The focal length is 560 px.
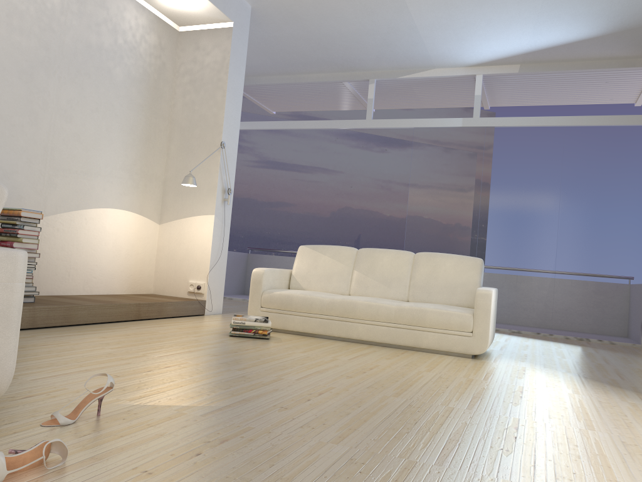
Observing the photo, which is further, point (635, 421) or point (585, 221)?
point (585, 221)

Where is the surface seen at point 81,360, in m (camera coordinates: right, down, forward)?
(-1.29, 0.65, 3.01)

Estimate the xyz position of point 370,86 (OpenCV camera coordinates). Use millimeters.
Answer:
(730, -2282, 8245)

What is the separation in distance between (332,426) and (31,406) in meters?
1.13

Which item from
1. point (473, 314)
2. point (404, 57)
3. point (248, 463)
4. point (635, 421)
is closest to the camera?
point (248, 463)

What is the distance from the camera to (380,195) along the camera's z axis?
44.8 ft

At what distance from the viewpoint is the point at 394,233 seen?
13776mm

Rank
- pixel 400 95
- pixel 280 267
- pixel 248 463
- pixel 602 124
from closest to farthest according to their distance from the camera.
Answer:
pixel 248 463, pixel 602 124, pixel 400 95, pixel 280 267

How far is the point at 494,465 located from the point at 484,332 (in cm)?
263

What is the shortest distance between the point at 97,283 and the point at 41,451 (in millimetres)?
4178

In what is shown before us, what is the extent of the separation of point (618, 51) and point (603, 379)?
4664 mm

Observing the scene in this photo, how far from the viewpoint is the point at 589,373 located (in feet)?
13.8

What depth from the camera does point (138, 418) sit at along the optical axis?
2036 millimetres

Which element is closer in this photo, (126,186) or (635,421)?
(635,421)

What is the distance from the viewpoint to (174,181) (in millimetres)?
6256

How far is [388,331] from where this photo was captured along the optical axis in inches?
184

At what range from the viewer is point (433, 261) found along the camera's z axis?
523cm

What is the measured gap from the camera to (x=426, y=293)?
513cm

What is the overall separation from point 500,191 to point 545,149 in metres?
0.78

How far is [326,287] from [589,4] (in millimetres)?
3998

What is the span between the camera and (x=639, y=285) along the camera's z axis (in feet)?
22.3

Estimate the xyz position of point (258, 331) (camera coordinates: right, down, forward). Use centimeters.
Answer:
(-50, 73, 448)

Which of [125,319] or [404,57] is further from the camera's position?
[404,57]
